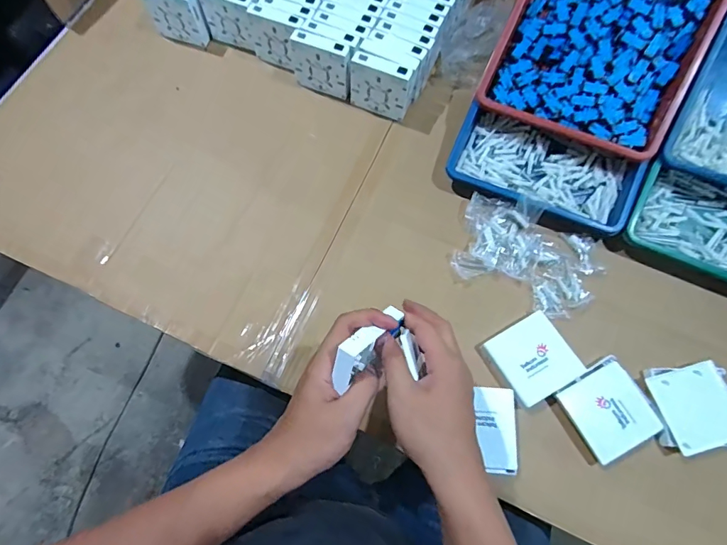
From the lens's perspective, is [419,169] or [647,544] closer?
[647,544]

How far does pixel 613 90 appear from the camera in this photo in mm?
563

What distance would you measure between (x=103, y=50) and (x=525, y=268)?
0.733 meters

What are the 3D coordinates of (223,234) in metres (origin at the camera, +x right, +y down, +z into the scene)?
(-0.198, -0.053, 0.594)

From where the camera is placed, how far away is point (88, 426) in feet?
3.886

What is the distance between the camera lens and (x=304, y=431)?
34.5 centimetres

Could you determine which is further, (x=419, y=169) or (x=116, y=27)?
(x=116, y=27)

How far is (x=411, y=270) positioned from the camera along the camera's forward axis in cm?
62.5

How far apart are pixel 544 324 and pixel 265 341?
1.113ft

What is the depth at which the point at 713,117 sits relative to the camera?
55.6cm

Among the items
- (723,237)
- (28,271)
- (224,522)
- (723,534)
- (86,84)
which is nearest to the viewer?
(224,522)

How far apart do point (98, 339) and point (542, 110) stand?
130.0cm

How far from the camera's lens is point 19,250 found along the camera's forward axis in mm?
577

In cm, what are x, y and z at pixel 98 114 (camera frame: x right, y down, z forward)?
(-40.4, -24.0, 63.3)

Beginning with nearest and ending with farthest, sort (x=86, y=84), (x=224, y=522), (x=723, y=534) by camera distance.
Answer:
1. (x=224, y=522)
2. (x=723, y=534)
3. (x=86, y=84)

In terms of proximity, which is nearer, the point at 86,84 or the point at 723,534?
the point at 723,534

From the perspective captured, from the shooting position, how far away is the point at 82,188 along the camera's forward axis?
599 millimetres

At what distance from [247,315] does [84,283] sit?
22.9 cm

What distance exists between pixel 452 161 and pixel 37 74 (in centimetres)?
67.1

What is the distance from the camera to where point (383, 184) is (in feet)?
2.029

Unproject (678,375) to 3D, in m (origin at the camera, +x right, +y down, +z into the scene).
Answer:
(0.357, 0.118, 0.505)

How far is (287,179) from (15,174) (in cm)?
40.0

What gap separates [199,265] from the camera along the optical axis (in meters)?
0.575
